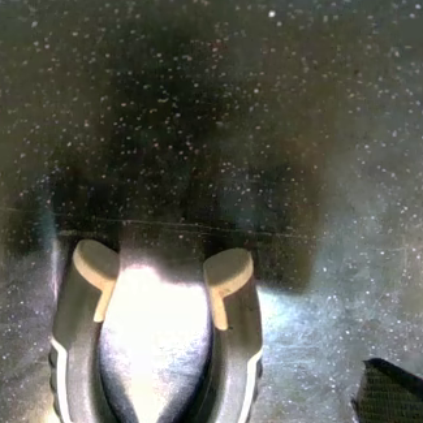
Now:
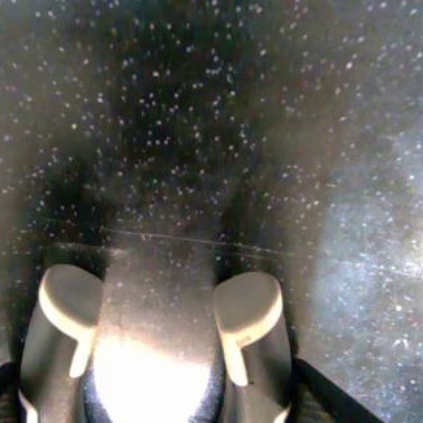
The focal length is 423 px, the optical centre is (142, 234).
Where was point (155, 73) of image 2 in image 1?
[123, 104]
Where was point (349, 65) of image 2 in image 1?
[256, 91]
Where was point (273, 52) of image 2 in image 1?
[203, 85]
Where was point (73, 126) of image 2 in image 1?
[68, 144]
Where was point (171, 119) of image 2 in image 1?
[136, 135]
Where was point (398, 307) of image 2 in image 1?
[325, 269]
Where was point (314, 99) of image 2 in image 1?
[235, 115]
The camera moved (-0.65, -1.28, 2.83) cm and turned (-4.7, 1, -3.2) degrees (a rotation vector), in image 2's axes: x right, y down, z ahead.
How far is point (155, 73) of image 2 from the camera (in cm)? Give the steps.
Match in image 1: (123, 104)
Lens distortion: small
Without the rotation = (123, 104) rotated by (4.7, -1, 3.2) degrees = (123, 64)
Disparity in x = 123 - 155 = -32 px
Pixels from centre = 123 - 142 = -19 px
Depth = (focal length · move right - pixels from centre · move ahead) / disparity = (423 · (-0.65) - (-19) · 2.83) / (-32) = (-274.95 - (-53.77)) / (-32) = -221.18 / (-32) = 6.9 cm
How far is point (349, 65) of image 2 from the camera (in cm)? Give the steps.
Match in image 1: (256, 91)
Lens distortion: small
Without the rotation = (256, 91) rotated by (4.7, -1, 3.2) degrees = (261, 59)
Disparity in x = 261 - 349 = -88 px
Pixels from centre = 261 - 142 = 119 px
Depth = (focal length · move right - pixels from centre · move ahead) / disparity = (423 · (-0.65) - 119 · 2.83) / (-88) = (-274.95 - 336.77) / (-88) = -611.72 / (-88) = 7.0 cm
